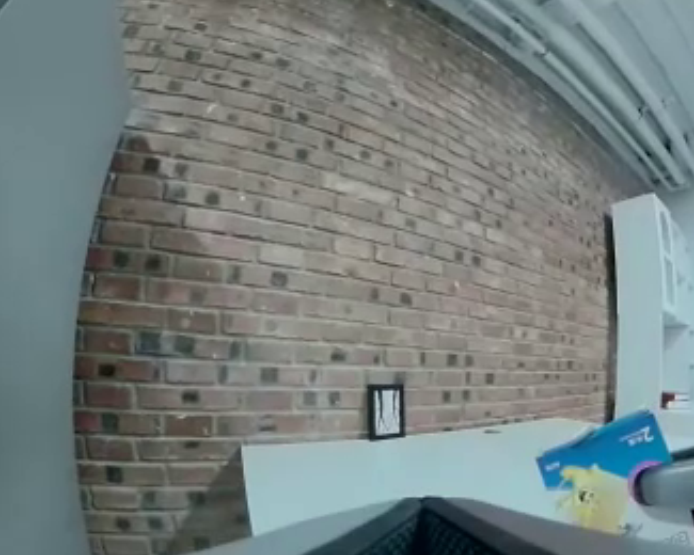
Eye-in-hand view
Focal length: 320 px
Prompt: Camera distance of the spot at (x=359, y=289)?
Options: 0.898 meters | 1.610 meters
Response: 0.898 meters

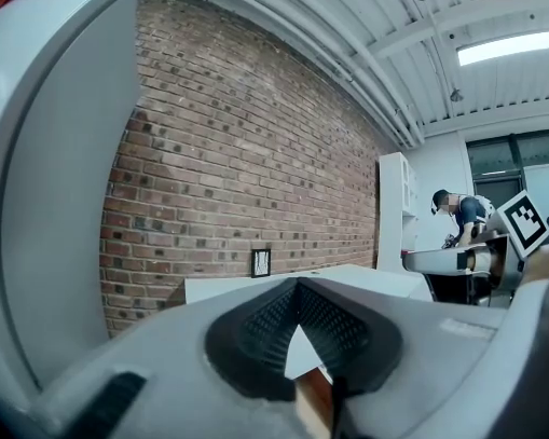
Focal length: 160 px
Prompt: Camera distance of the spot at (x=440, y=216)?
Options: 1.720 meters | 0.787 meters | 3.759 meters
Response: 1.720 meters

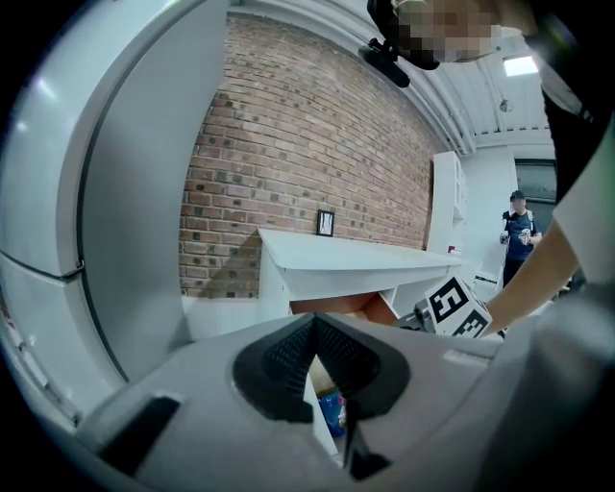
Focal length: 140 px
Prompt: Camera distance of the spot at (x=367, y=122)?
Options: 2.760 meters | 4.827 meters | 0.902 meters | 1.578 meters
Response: 0.902 meters

